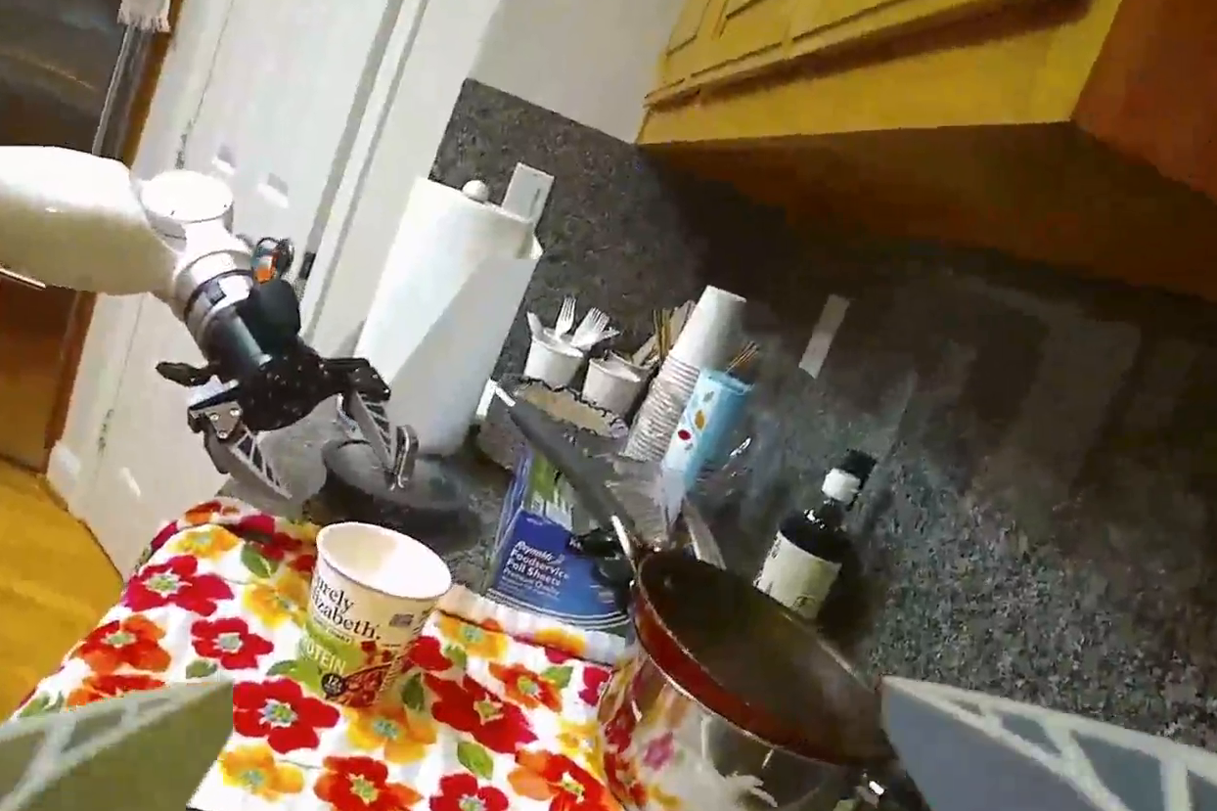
Which half of the photo could be discarded by mistake without losing the cup, right or left? Return JSON.
Answer: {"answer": "right"}
To spot the cup near the beginning of an edge-to-edge sweep of the photo, should the sweep begin at the right or left edge? Return JSON.
Answer: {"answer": "left"}
